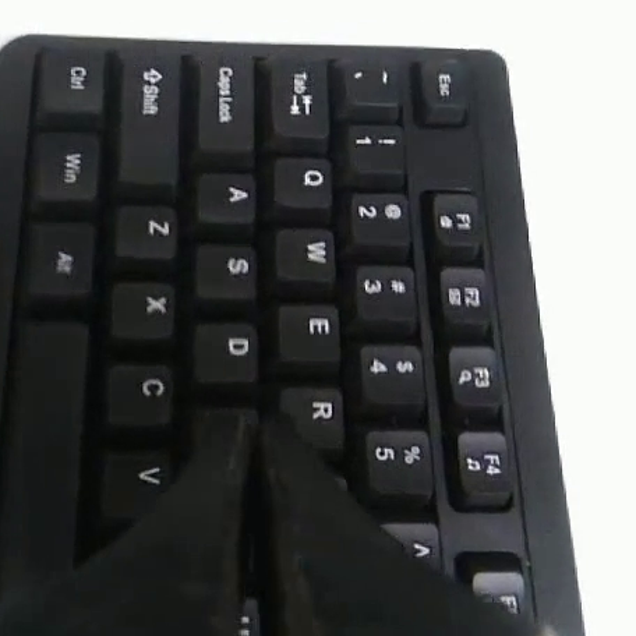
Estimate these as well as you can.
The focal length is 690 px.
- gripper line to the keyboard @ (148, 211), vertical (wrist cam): up by 37 mm
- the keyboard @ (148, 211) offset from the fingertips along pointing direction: 62 mm
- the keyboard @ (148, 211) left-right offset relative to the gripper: left by 24 mm
